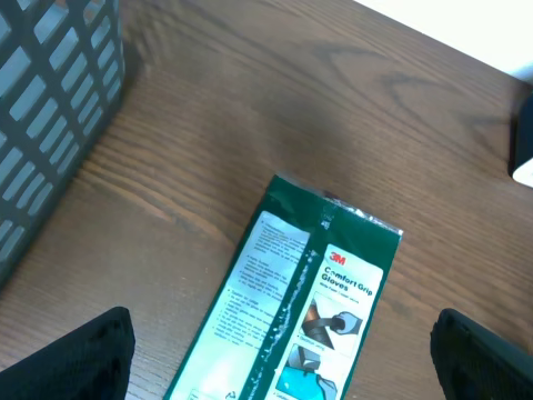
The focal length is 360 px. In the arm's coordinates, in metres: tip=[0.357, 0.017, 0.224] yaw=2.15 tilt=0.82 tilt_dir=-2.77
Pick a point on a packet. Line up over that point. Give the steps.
Packet: at (277, 343)
Going straight down, the gripper lands at: (220, 326)
Offset right in the image ~ 0.048 m
Offset up in the image ~ -0.014 m
Image right, in the arm's axes = (cos(yaw), sin(yaw)) = (cos(2.15), sin(2.15)) = (-0.547, 0.837)
Image up, in the arm's axes = (-sin(yaw), cos(yaw)) = (-0.837, -0.547)
Move = offset right * image right + offset up * image up = 0.048 * (-0.547, 0.837) + (-0.014) * (-0.837, -0.547) = (-0.015, 0.048) m
Goal = tip + move = (0.357, 0.017) + (-0.015, 0.048) = (0.342, 0.065) m
Distance to move = sqrt((-0.015)**2 + 0.048**2) = 0.050 m
Lined up to begin with (within 0.02 m)? 0.050 >= 0.02, so no
